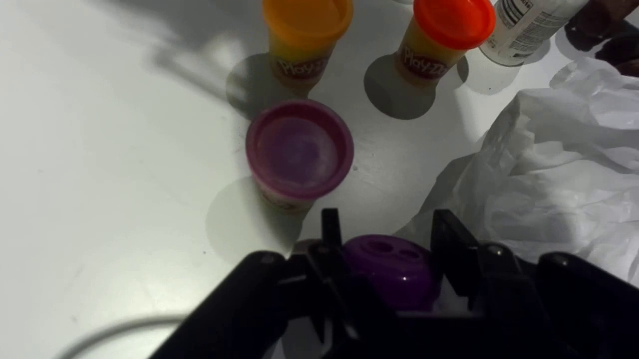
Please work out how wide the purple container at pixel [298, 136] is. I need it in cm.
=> 5.1
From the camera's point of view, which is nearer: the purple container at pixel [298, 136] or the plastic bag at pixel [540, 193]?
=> purple container
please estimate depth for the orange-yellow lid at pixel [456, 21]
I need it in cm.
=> 22.1
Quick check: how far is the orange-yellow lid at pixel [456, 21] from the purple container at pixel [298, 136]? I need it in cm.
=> 12.8
